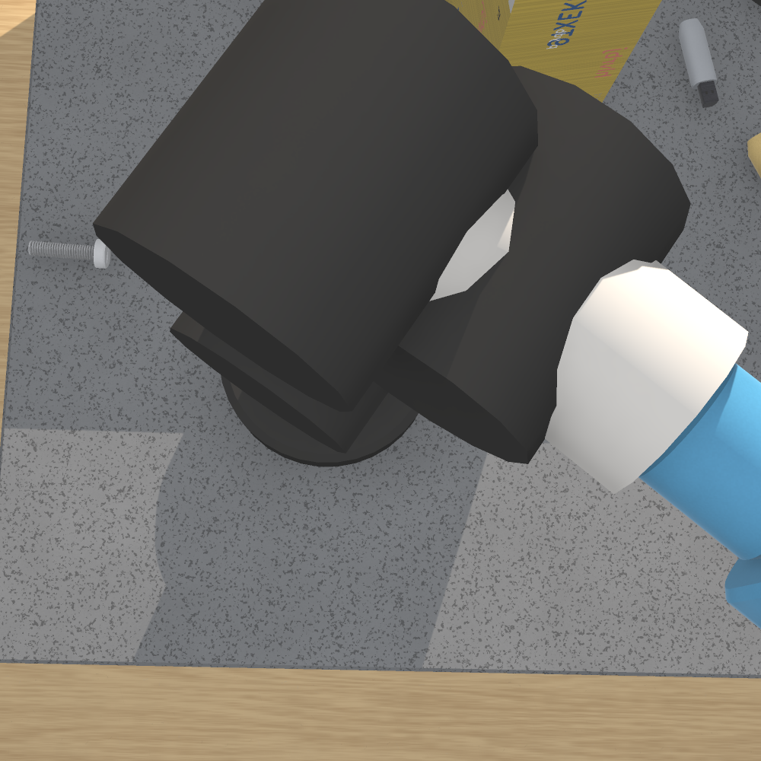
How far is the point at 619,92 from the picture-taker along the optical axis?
0.591 metres

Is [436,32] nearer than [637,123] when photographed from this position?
Yes

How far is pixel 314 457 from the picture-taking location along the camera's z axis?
1.705 feet

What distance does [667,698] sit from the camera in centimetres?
131.7

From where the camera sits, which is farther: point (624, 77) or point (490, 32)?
point (624, 77)

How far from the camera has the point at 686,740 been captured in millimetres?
1310

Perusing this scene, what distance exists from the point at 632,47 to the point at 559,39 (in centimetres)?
4.2

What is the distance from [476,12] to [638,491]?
25.5cm

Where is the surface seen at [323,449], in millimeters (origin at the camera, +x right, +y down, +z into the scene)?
(-28, 34, 518)

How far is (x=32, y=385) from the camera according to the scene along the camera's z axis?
55.3 cm

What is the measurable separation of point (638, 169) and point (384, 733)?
3.665ft

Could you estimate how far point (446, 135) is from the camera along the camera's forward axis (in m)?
0.254

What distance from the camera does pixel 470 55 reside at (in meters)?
0.255

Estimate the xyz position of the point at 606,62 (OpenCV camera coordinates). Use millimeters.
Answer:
(106, -149, 500)

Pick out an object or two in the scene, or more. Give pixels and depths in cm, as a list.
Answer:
- plug (698, 61): 58.3 cm

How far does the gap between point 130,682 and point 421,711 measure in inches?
14.06

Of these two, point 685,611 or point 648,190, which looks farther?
point 685,611

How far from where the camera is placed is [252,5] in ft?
1.938
